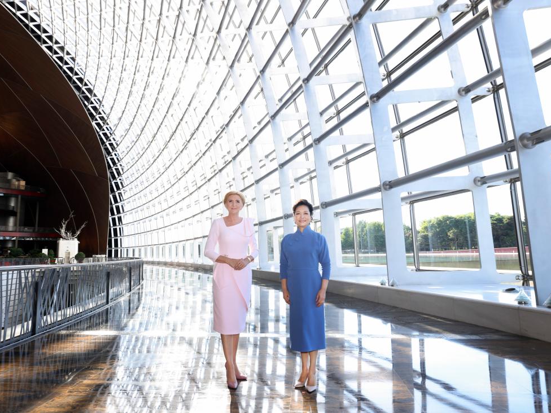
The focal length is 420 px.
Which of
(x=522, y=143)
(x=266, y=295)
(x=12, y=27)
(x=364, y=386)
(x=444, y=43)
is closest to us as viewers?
(x=364, y=386)

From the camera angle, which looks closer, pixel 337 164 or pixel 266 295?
pixel 266 295

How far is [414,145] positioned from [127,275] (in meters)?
11.2

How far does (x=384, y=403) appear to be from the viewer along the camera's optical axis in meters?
3.43

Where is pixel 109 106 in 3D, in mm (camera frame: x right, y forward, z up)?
(-18950, 47630, 11460)

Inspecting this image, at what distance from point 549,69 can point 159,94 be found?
29.2m

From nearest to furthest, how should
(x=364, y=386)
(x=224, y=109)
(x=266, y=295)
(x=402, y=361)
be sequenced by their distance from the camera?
(x=364, y=386)
(x=402, y=361)
(x=266, y=295)
(x=224, y=109)

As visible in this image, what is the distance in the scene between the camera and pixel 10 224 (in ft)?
196

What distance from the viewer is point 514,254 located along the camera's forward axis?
11.2m

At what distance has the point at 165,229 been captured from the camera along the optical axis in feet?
179

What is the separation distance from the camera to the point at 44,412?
324 cm

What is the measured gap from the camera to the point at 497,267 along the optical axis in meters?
11.8

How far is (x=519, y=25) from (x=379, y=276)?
10.3 metres

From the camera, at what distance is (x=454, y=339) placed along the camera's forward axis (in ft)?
19.5

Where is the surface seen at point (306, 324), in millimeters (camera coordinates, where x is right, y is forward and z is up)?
(291, 3938, -1118)

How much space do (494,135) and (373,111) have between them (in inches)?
145

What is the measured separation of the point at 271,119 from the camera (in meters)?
18.7

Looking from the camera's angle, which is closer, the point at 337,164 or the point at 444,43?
the point at 444,43

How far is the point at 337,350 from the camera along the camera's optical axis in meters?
5.47

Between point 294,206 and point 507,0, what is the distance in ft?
16.4

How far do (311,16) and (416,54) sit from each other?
606 centimetres

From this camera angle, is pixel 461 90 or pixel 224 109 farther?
pixel 224 109

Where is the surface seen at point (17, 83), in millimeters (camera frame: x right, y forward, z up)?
(-30545, 49239, 14588)
